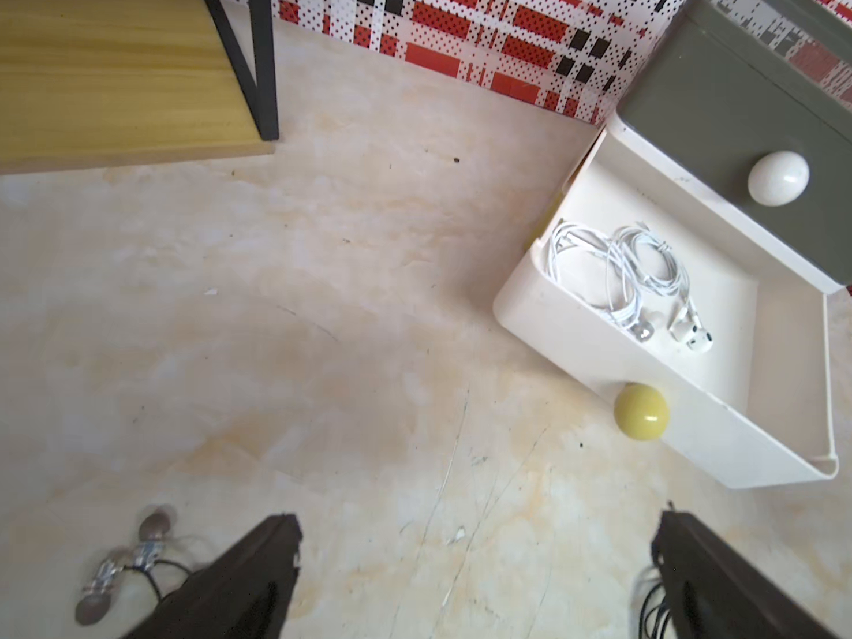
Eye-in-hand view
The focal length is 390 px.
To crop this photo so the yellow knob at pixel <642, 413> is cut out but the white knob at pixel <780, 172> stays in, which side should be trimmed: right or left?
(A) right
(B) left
B
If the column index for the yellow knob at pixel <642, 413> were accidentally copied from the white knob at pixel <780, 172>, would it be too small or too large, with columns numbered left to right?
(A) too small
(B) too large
B
